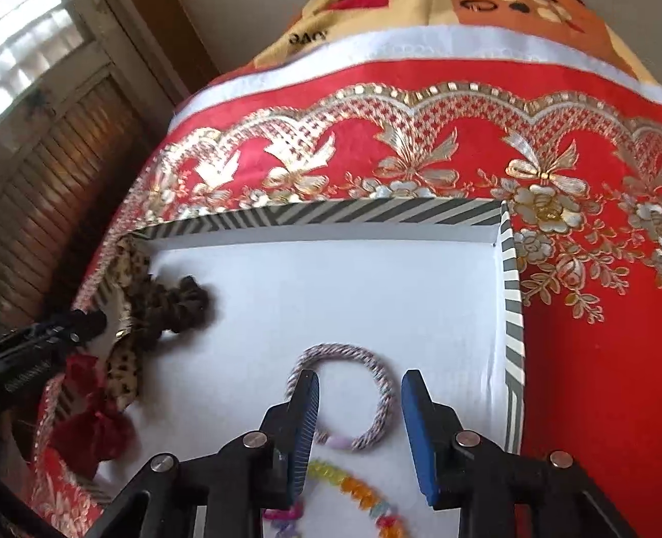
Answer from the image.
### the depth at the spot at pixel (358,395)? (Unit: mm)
151 mm

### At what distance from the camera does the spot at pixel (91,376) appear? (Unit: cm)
20 cm

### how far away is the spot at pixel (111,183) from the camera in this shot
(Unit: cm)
50 cm

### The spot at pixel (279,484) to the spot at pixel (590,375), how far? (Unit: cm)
16 cm

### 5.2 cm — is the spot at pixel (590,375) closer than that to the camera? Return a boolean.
False

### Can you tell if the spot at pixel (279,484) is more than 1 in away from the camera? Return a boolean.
True

